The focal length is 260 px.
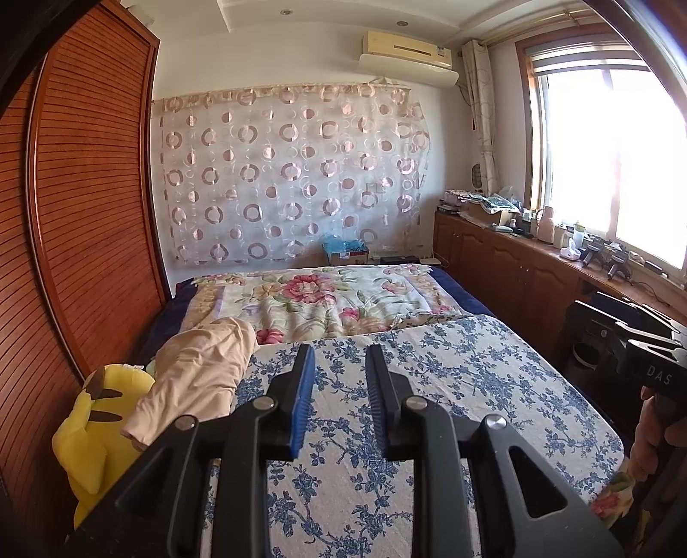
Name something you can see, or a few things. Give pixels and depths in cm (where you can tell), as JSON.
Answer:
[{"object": "pink-flowered quilt", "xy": [322, 300], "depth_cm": 118.2}, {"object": "blue-flowered cloth", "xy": [451, 378], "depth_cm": 38.5}, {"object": "yellow plush toy", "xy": [94, 421]}, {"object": "slatted wooden wardrobe", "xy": [86, 214]}, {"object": "crumpled beige garment", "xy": [201, 378], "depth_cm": 32.5}]

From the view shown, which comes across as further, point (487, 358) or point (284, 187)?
point (284, 187)

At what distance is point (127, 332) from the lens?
757 mm

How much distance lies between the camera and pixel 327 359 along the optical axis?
1.453 ft

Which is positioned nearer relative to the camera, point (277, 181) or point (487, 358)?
point (487, 358)

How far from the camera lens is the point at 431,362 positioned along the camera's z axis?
42.6 cm

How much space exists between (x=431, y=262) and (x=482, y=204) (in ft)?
2.58

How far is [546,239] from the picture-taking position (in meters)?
1.31

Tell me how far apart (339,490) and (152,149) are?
7.833 ft

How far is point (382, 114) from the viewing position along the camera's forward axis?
1.80 m

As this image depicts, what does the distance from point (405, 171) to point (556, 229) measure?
50.38 inches

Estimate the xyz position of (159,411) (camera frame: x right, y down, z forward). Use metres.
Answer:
(-0.243, 0.169, 0.262)

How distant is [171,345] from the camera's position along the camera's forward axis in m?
0.40

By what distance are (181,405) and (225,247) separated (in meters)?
1.92

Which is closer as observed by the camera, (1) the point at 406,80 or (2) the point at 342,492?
(2) the point at 342,492

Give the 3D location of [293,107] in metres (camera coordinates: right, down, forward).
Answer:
(-0.371, -1.362, 1.668)

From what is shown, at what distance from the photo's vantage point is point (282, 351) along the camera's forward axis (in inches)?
18.03

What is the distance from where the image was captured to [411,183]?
2.06 m
